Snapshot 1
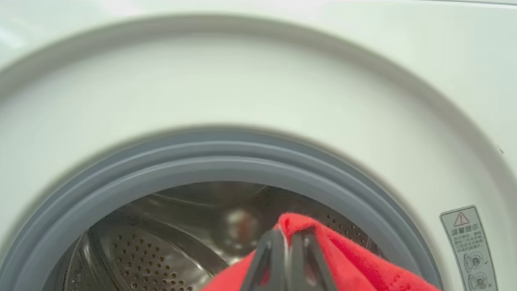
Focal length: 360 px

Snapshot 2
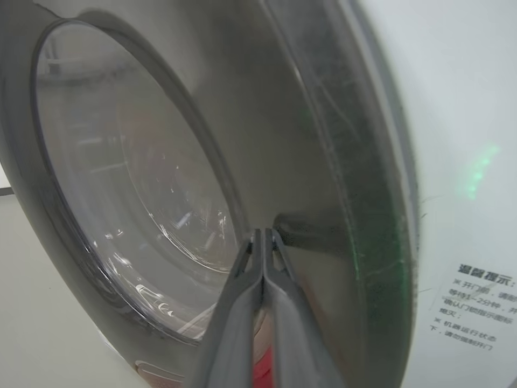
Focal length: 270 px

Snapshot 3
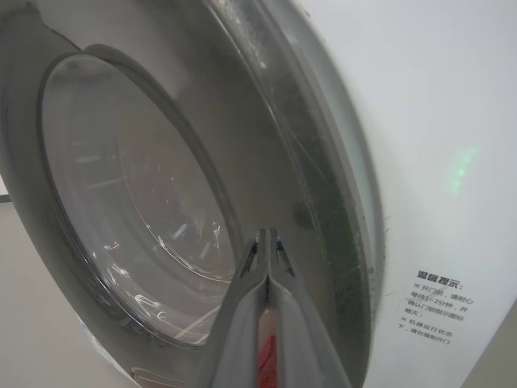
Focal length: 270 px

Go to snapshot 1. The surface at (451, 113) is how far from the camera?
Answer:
20.4 centimetres
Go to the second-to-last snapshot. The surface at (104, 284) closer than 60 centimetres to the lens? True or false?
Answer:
true
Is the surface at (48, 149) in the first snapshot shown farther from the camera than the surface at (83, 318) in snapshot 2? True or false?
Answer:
false
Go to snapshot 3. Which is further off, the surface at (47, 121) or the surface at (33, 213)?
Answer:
the surface at (33, 213)
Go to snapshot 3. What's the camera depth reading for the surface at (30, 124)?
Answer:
23.9 centimetres
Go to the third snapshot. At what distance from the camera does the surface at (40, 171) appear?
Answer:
27.3 centimetres
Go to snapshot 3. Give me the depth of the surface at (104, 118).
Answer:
22.8 centimetres
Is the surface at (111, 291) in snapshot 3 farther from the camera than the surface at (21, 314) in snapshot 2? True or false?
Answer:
false
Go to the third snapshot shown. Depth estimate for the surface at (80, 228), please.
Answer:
30.8 centimetres
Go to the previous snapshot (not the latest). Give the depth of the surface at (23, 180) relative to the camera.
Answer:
27.7 centimetres
